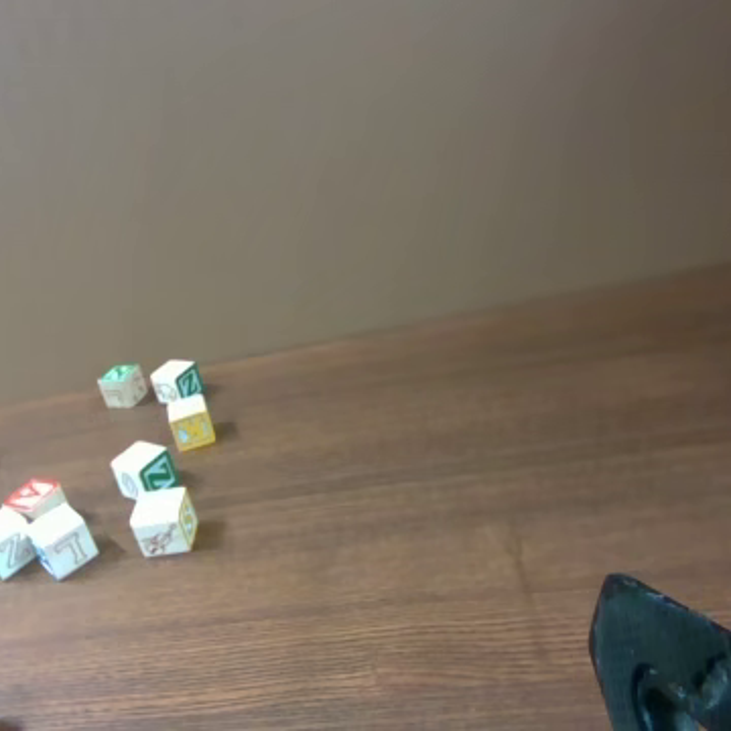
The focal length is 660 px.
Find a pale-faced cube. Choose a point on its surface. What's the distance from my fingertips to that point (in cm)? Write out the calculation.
Where the fingertips would meet: at (272, 606), depth ≈ 9.5 cm
Pale-faced cube: at (143, 466), depth ≈ 44.5 cm
Forward = object depth − fingertip depth = 44.5 − 9.5 = 35.0 cm
Right of the fingertips ≈ -8.8 cm
Down from the fingertips ≈ 3.4 cm
Distance = √(forward² + right² + down²) = √(35.0² + (-8.8)² + 3.4²) = 36.2 cm
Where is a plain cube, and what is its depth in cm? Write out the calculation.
Position in the image: (165, 520)
Opposite edges: (157, 491), (169, 553)
Apparent span = √((169 − 157)² + (553 − 491)²) = 63 px
Physical span ≈ 3.8 cm
Distance from the camera = focal length × physical span ÷ apparent span = 660 × 3.8 ÷ 63 = 39.8 cm
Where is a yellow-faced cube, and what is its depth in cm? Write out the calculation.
Position in the image: (187, 409)
Opposite edges: (182, 398), (198, 446)
Apparent span = √((198 − 182)² + (446 − 398)²) = 51 px
Physical span ≈ 4.1 cm
Distance from the camera = focal length × physical span ÷ apparent span = 660 × 4.1 ÷ 51 = 53.1 cm
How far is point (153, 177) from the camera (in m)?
0.572
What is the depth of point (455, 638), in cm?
29.7
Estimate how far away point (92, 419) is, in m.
0.592
